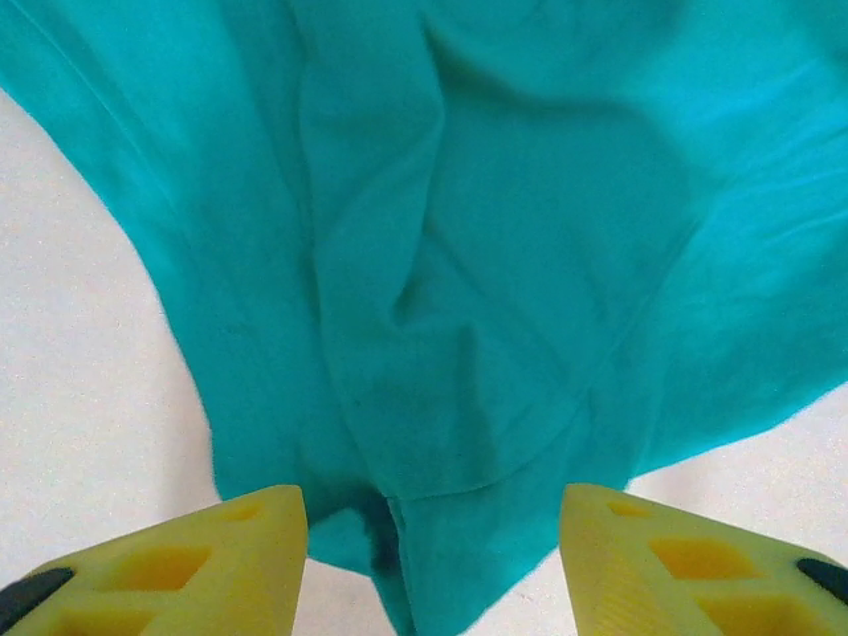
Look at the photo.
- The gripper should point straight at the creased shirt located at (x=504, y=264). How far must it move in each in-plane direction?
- right 2.2 centimeters, up 1.8 centimeters
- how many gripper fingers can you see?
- there are two gripper fingers in view.
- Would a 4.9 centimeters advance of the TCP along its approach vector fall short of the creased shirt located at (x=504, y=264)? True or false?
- true
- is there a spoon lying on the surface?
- no, there's no spoon in view.
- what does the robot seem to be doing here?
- it looks like it's about to handle or maybe fold a piece of teal fabric.
